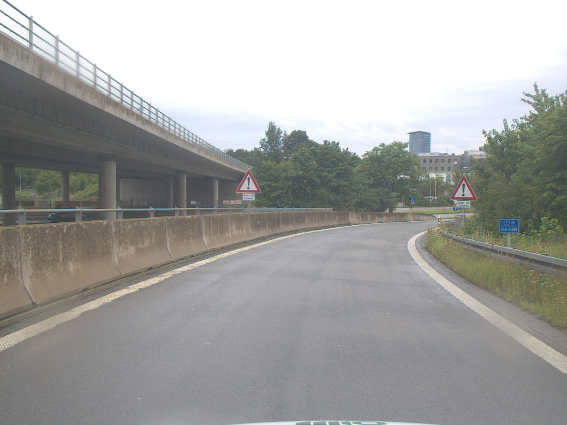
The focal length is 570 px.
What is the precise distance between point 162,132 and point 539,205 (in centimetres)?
2585

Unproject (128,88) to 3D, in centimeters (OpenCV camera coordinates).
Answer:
(-826, -633, 3105)

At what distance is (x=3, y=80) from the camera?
774 inches

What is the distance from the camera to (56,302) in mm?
7964

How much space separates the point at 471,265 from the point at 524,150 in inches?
545

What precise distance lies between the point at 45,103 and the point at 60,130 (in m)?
5.46

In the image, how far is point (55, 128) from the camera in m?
29.8

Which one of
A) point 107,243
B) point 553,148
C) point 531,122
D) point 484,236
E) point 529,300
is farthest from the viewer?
point 531,122

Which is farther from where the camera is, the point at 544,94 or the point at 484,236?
the point at 544,94

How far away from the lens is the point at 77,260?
906 cm

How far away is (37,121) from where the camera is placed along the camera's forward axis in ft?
89.7

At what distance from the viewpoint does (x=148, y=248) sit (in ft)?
39.9

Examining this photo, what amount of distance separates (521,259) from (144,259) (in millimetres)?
7612

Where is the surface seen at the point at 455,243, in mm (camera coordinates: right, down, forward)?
(5500, 935, 18038)

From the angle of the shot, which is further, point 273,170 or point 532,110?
point 273,170

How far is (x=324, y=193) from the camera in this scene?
4866 centimetres

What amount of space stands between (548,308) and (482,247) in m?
6.35

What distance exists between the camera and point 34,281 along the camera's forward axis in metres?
7.71

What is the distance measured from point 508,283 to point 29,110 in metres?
22.6

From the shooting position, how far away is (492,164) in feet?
85.4

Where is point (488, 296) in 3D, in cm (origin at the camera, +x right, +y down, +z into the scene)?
(369, 145, 1015)

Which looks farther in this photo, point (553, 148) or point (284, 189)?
point (284, 189)

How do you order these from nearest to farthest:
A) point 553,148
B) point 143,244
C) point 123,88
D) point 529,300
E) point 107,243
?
point 529,300 → point 107,243 → point 143,244 → point 553,148 → point 123,88
